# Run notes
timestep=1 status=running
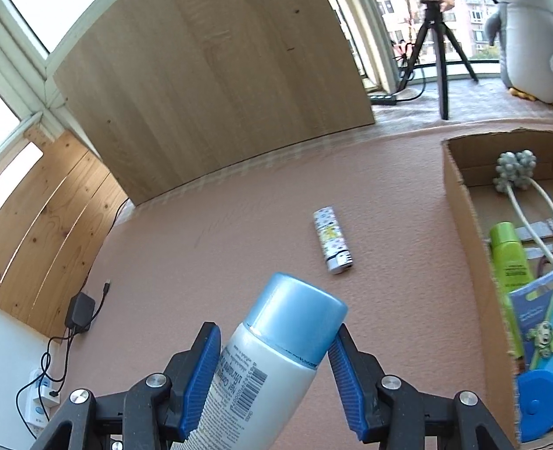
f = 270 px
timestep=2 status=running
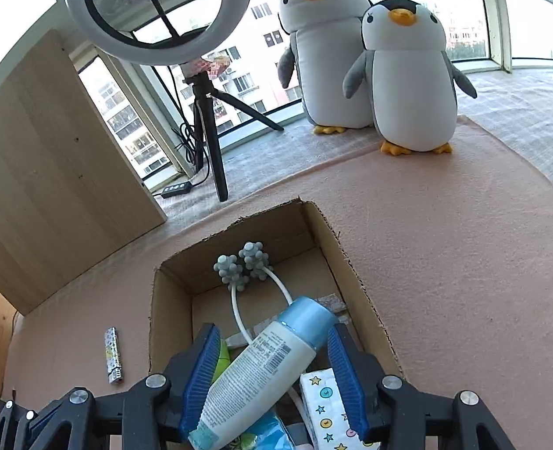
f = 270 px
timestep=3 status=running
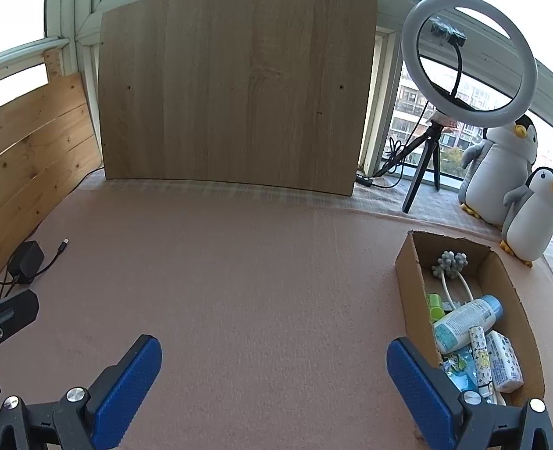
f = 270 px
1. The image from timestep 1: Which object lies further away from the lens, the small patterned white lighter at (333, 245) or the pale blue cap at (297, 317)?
the small patterned white lighter
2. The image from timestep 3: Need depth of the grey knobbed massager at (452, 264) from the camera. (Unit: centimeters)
approx. 33 centimetres
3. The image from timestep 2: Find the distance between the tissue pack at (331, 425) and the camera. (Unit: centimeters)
approx. 13 centimetres
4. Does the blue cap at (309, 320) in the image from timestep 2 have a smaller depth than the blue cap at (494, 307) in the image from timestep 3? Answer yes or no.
yes
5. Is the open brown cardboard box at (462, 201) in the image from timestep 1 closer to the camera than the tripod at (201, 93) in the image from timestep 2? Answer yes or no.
yes
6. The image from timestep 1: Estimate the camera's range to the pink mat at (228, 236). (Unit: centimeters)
approx. 36 centimetres
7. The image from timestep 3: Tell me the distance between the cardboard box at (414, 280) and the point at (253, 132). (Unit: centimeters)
approx. 37 centimetres
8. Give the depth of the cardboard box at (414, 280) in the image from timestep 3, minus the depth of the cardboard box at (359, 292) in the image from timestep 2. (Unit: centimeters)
12 centimetres
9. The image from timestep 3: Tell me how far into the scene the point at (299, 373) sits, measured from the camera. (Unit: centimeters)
approx. 24 centimetres
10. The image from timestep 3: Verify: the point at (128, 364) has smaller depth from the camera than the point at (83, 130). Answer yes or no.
yes
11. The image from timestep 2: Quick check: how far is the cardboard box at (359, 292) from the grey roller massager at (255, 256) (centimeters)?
approx. 11 centimetres
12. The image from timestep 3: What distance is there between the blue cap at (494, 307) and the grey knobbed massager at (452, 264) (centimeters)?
approx. 9 centimetres
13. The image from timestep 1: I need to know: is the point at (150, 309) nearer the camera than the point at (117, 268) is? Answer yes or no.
yes
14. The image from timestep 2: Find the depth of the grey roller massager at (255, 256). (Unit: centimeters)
approx. 24 centimetres
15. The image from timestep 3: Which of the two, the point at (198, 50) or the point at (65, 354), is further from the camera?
the point at (198, 50)
